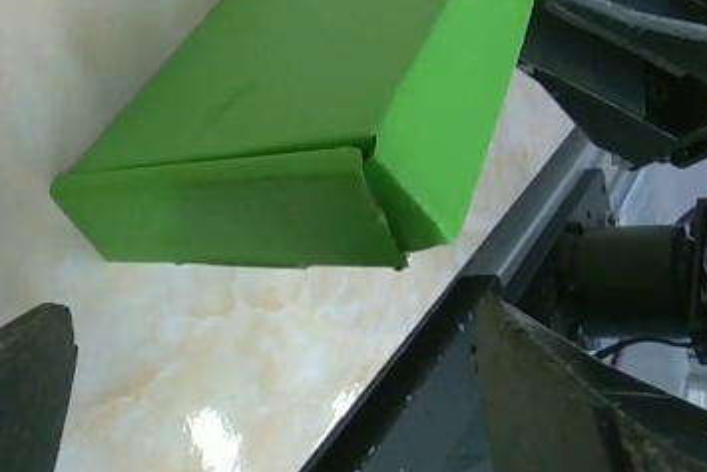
forward distance from the gripper tips along the gripper's axis to the box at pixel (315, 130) - 0.021 m
the box lateral offset from the gripper axis - right 0.008 m
